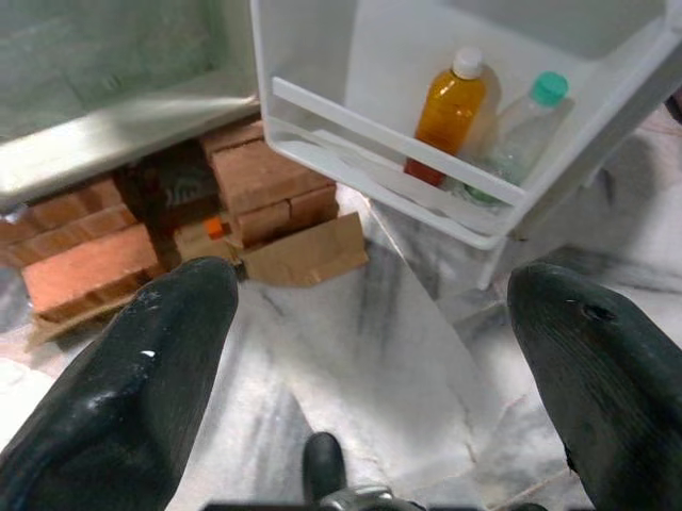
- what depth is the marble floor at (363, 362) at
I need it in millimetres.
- Around 774 millimetres.
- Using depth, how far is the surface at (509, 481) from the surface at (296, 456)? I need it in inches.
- roughly 14.1 inches
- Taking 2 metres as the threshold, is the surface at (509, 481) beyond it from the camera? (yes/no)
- No.
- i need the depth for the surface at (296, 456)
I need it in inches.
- 27.5 inches from the camera.
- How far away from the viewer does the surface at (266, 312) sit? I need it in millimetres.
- Somewhere near 793 millimetres.
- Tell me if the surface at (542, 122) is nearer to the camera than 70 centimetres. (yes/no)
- Yes.
